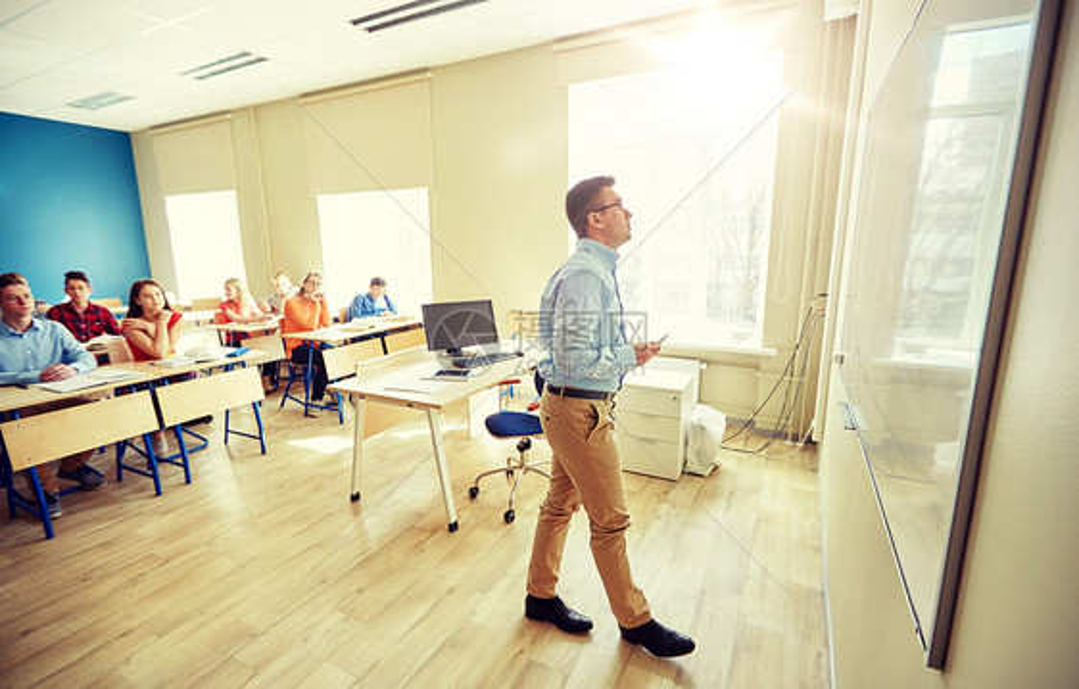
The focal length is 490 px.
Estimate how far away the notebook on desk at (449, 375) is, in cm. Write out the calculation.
Opposite edges: (421, 378), (484, 370)
True span ≈ 34.2 cm
Span in pixels = √((484 − 421)² + (378 − 370)²) = 64 px
Depth = focal length × true span ÷ span in pixels = 490 × 34.2 ÷ 64 = 261.8 cm
